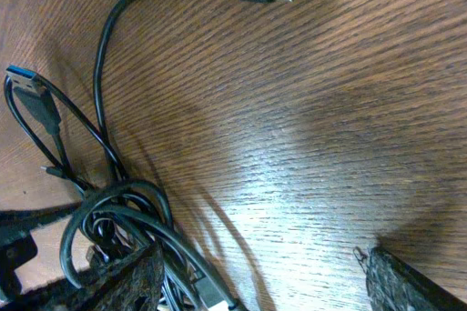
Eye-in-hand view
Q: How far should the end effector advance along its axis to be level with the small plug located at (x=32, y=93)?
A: 98 millimetres
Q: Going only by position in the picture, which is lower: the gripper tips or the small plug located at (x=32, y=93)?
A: the gripper tips
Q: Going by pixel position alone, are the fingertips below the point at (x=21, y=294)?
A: no
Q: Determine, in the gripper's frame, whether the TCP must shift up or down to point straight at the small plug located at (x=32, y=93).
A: up
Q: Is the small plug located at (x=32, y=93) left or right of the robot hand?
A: left
